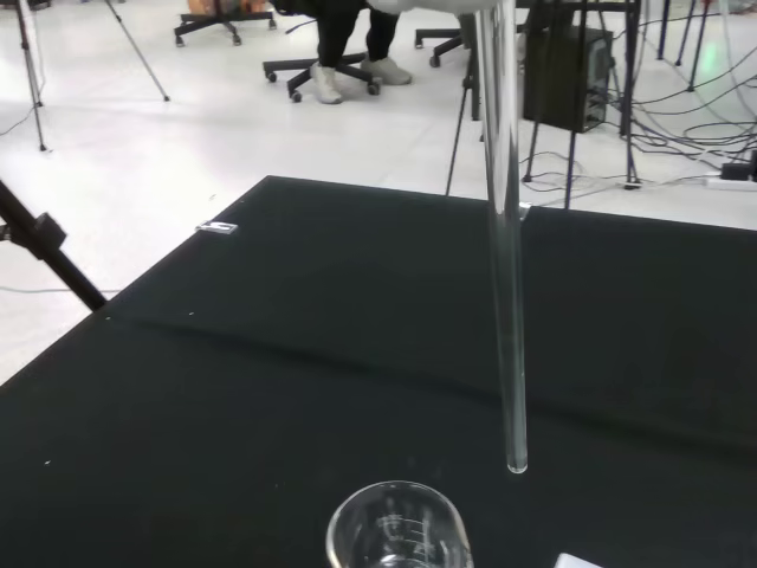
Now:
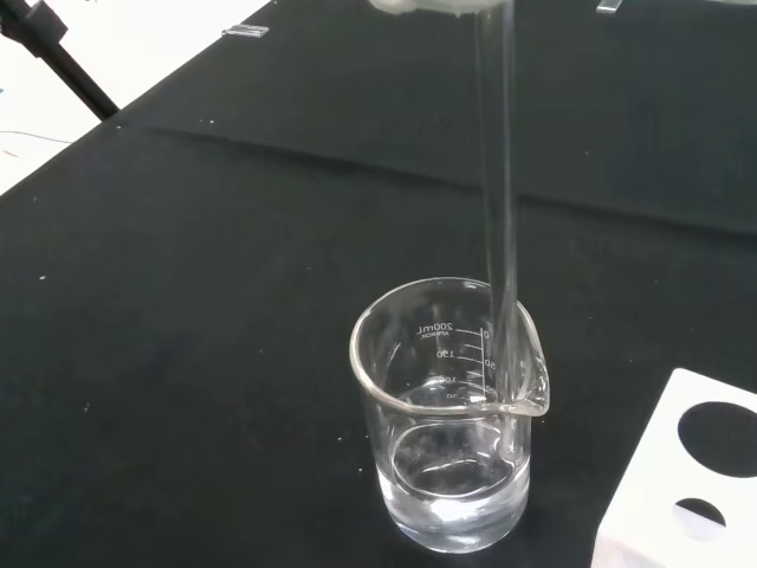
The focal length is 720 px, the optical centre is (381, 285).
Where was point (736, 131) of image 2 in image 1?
[618, 330]
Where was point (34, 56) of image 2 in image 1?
[37, 258]
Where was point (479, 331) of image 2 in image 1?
[422, 521]
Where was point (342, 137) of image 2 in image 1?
[304, 330]
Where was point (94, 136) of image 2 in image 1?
[86, 327]
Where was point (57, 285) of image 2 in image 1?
[60, 471]
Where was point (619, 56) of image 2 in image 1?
[527, 261]
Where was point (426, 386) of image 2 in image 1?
[382, 562]
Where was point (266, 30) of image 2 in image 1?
[235, 227]
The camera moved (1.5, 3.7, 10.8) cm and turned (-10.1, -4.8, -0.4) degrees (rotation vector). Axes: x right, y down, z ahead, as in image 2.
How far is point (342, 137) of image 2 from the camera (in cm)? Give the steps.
Same point in image 1: (304, 330)
Lens distortion: small
Without the rotation = (304, 330) rotated by (10.1, 4.8, 0.4) degrees = (365, 202)
Shift in y = 202 - 137 = 65 px
Pixels from centre = 202 - 285 = -83 px
Depth = (focal length · move down - pixels from centre · move ahead) / shift = (720 · 3.7 - (-83) · 10.8) / 65 = (2664 - (-896.4)) / 65 = 3560.4 / 65 = 54.8 cm
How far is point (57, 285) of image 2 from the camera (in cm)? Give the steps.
Same point in image 1: (60, 471)
Lens distortion: small
Without the rotation = (60, 471) rotated by (10.1, 4.8, 0.4) degrees = (137, 334)
Shift in x = 137 - 57 = 80 px
Pixels from centre = 137 - 381 = -244 px
Depth = (focal length · move right - pixels from centre · move ahead) / shift = (720 · 1.5 - (-244) · 10.8) / 80 = (1080 - (-2635.2)) / 80 = 3715.2 / 80 = 46.4 cm
